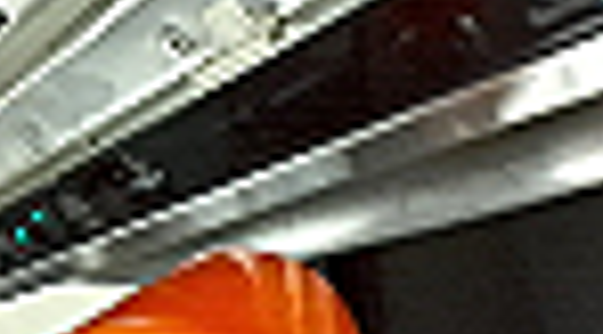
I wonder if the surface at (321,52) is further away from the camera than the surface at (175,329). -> yes
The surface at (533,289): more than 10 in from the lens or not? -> yes
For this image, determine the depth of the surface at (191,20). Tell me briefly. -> Approximately 10.8 in.
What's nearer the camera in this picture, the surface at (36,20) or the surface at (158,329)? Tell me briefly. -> The surface at (158,329) is closer.
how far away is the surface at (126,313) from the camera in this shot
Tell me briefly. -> Depth: 4.7 in.
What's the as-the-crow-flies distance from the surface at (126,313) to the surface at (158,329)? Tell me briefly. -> Roughly 0.4 in in a straight line.
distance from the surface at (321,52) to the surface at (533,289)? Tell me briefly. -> About 13.9 in, straight-line.
